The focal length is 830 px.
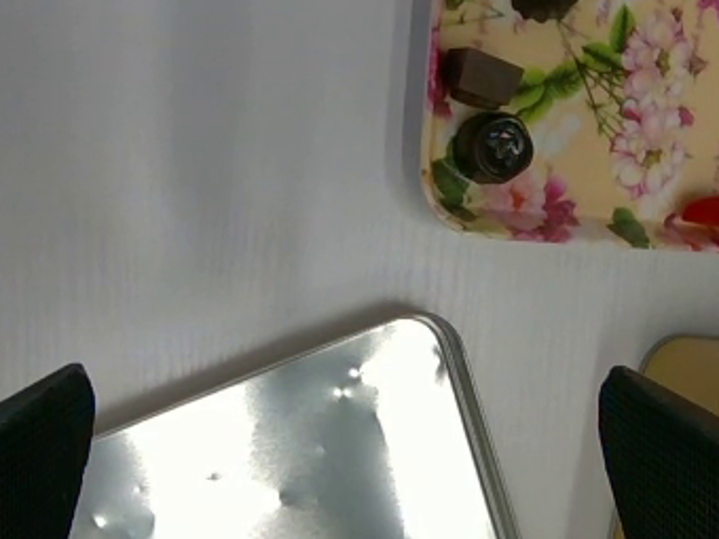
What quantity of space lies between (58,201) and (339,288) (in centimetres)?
10.3

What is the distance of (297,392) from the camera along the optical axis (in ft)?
1.008

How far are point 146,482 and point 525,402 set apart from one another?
15.3 centimetres

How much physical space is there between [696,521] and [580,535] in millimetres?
271

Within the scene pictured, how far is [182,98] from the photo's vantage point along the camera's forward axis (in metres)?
0.283

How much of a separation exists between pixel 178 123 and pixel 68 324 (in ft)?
0.255

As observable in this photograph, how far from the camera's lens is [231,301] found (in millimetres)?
297

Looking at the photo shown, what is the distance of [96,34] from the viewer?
0.891 feet

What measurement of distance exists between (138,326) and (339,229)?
0.080m

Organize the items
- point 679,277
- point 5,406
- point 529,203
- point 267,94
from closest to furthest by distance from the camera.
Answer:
point 5,406, point 267,94, point 529,203, point 679,277

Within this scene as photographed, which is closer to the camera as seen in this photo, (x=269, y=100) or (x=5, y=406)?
(x=5, y=406)

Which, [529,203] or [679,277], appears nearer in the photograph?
[529,203]

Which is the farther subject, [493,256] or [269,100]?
[493,256]

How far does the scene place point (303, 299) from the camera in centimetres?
30.5

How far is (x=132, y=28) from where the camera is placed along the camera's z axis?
0.275 meters

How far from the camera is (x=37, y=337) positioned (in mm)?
278

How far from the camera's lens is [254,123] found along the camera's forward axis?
0.957 ft

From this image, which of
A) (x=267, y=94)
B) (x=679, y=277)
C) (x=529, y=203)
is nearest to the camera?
(x=267, y=94)

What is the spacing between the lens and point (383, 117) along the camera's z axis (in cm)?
30.6

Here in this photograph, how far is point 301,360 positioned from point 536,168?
11.8 centimetres

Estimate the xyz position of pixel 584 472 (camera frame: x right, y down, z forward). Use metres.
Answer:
(0.097, 0.088, 0.355)

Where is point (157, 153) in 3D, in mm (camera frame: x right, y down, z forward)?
(-68, -39, 283)

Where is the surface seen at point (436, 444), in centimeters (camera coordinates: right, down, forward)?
(3.1, 7.0, 32.8)
